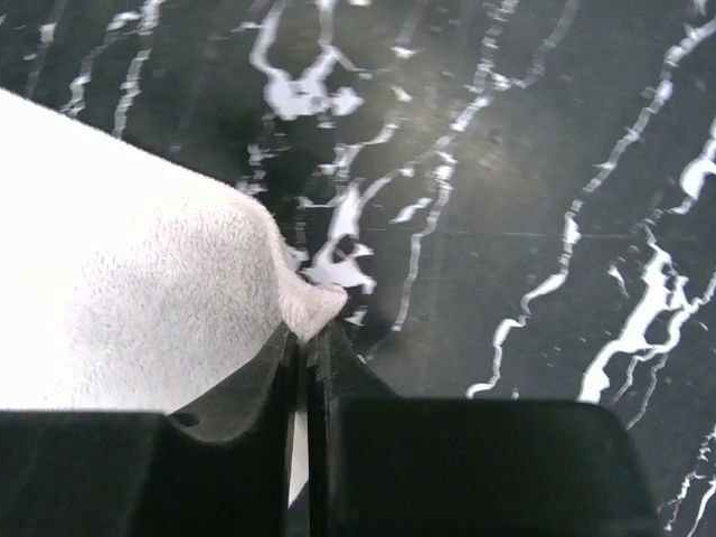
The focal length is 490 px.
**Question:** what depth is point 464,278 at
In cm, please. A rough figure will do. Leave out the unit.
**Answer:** 15

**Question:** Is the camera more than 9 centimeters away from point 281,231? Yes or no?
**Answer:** Yes

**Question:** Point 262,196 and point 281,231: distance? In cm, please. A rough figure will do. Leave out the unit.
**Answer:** 1

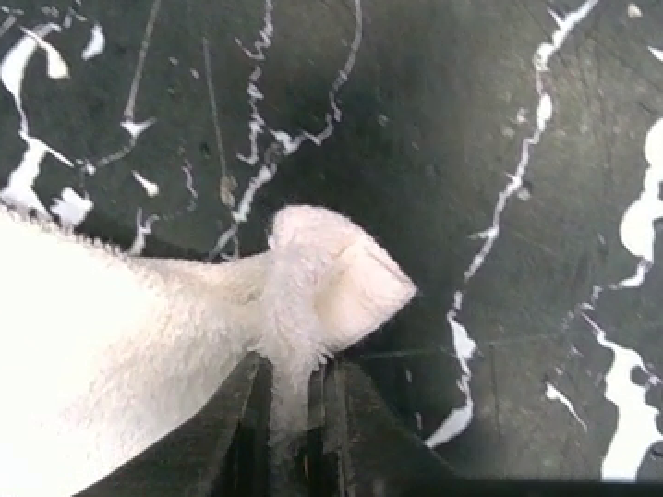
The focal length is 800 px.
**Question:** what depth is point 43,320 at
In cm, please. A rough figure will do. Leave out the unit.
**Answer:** 15

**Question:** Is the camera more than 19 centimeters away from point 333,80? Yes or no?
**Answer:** No

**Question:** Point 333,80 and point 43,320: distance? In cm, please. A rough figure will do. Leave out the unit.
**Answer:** 7

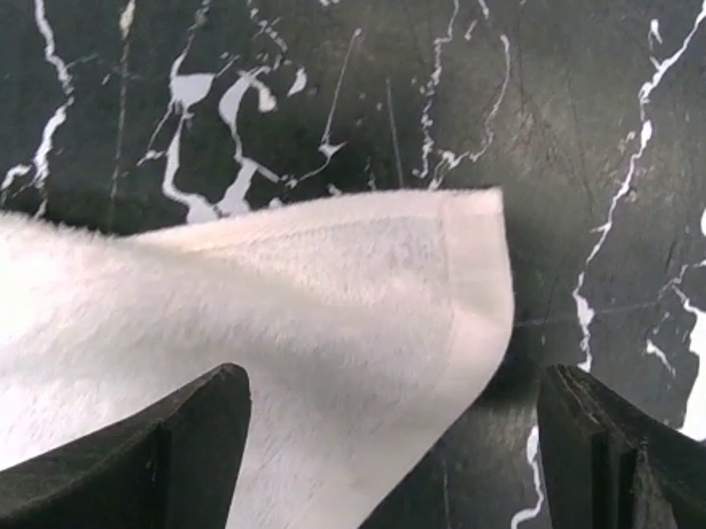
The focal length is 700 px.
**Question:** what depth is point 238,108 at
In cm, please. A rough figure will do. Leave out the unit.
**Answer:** 16

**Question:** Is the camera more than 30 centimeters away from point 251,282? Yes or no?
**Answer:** No

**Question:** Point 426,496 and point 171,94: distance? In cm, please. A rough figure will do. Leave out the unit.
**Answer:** 12

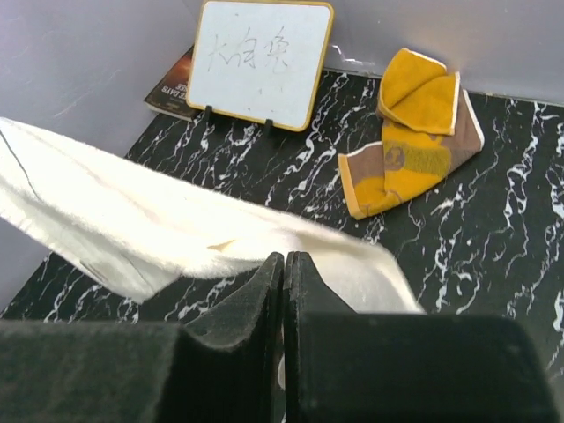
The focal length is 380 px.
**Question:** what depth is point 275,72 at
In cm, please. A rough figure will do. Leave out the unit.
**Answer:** 67

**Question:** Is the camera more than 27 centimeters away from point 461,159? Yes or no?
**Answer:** Yes

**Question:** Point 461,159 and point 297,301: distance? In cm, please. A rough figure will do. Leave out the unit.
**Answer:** 52

